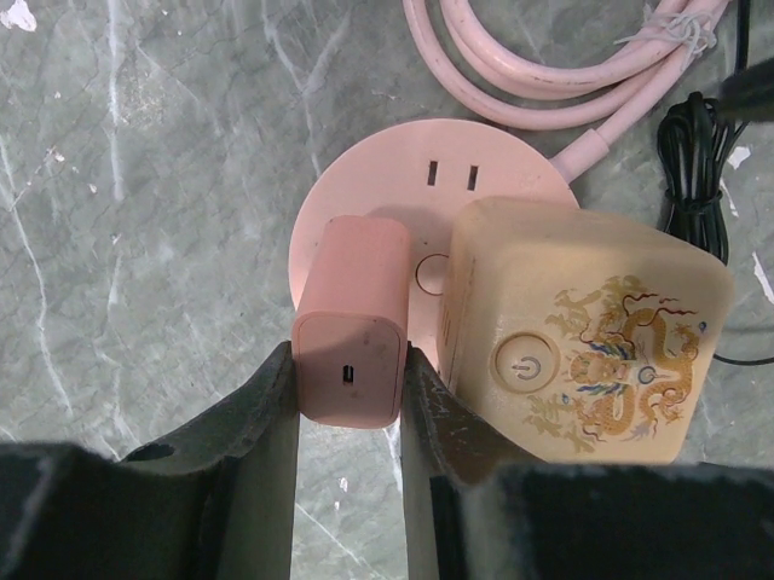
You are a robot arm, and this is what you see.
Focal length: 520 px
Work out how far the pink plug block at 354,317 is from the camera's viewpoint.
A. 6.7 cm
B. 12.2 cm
B
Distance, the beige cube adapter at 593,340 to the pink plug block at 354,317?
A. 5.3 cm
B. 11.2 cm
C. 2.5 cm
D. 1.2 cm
A
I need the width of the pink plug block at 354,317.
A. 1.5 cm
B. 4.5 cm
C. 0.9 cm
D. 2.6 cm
D
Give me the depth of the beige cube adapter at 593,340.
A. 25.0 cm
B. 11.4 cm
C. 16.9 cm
B
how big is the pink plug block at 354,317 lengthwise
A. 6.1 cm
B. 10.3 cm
A
